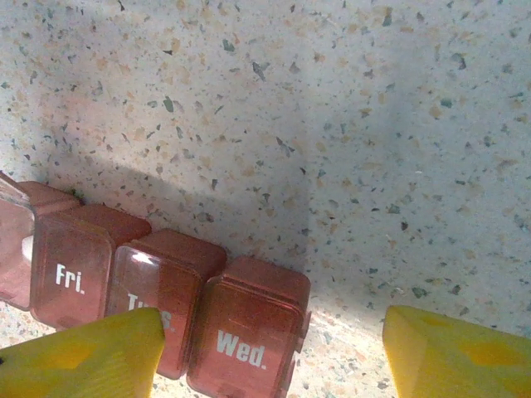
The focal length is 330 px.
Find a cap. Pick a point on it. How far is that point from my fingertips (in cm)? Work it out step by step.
Where the fingertips would meet: pixel (271, 322), depth ≈ 9.3 cm
Cap: pixel (253, 319), depth ≈ 8.5 cm
Ahead = object depth - fingertip depth = 8.5 - 9.3 = -0.8 cm
Right of the fingertips ≈ -0.5 cm
Down from the fingertips ≈ -0.4 cm
Straight-line distance = sqrt(ahead^2 + right^2 + down^2) = sqrt((-0.8)^2 + (-0.5)^2 + (-0.4)^2) = 1.0 cm
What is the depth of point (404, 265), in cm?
9.6
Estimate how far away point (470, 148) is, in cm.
8.7
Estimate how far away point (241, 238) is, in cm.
10.7
